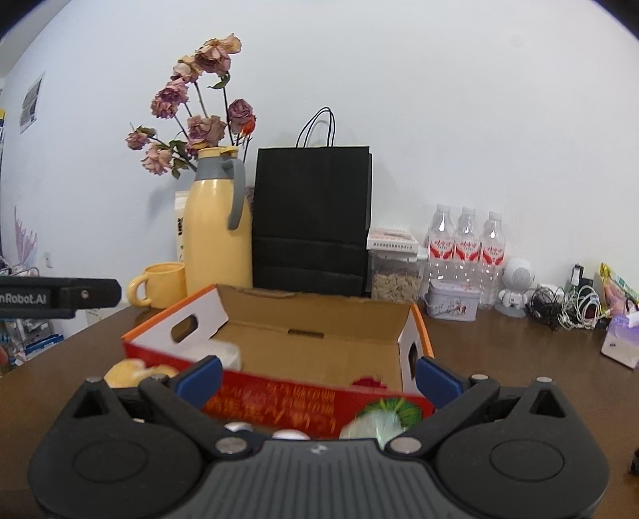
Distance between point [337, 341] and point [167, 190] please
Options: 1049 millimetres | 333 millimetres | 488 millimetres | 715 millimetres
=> 715 millimetres
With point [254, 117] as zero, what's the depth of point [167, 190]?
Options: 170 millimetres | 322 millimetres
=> 322 millimetres
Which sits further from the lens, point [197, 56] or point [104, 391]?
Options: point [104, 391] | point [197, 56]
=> point [197, 56]
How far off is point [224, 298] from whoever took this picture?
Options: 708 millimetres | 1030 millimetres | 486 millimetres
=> 486 millimetres
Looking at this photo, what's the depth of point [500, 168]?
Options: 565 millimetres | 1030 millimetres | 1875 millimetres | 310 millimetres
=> 565 millimetres
